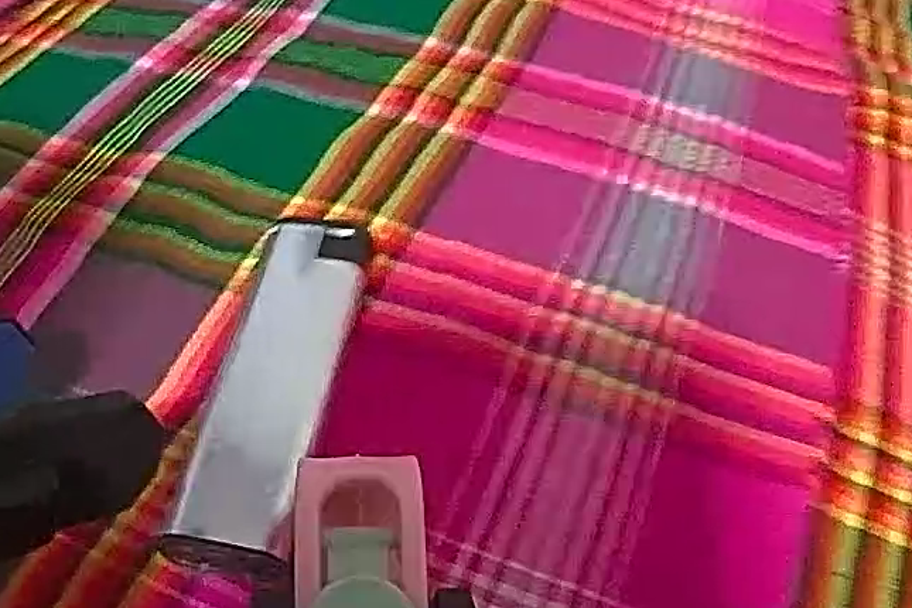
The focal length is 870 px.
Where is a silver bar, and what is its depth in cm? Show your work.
Location: (258, 427)
Endpoints: (217, 378), (322, 407)
Size in pixels = sqrt((322 - 217)^2 + (407 - 378)^2) = 109 px
Actual size ≈ 2.0 cm
Distance = focal length * actual size / size in pixels = 870 * 2.0 / 109 = 16.0 cm
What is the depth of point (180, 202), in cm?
20.0
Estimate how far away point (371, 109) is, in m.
0.220
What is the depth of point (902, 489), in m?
0.149
